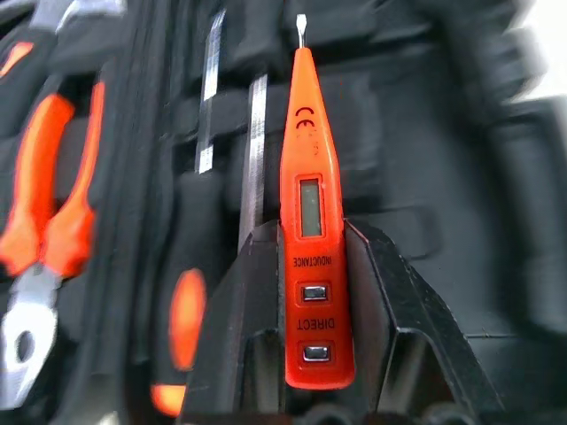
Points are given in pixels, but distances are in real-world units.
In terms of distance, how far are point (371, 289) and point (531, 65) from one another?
0.10 m

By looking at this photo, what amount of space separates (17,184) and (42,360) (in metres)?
0.08

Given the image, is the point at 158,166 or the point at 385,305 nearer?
the point at 385,305

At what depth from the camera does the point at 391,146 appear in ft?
0.40

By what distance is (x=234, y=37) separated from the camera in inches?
6.14

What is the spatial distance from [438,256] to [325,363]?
0.05 meters

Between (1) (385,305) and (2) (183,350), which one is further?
(2) (183,350)

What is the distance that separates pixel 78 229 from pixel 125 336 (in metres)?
0.05

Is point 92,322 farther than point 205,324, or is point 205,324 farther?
point 92,322

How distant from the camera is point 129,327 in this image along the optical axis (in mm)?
115

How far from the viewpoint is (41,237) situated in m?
0.14

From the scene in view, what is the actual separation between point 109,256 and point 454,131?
13.1cm

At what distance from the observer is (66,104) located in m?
0.17

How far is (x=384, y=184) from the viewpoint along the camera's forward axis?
117 millimetres

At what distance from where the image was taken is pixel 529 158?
10.5 centimetres

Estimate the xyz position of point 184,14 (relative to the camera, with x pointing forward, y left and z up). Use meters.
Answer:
(0.163, 0.047, 0.095)

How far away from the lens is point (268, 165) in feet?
0.42

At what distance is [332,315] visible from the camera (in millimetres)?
83

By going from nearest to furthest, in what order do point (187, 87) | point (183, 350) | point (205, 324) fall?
point (205, 324), point (183, 350), point (187, 87)

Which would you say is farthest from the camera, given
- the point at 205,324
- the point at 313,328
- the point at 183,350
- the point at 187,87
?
the point at 187,87

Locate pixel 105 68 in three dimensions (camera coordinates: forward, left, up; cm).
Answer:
(16.4, 8.4, 7.0)

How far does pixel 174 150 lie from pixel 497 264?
0.390 feet

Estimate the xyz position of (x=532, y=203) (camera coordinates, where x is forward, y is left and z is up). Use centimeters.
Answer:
(10.3, -7.4, 0.3)
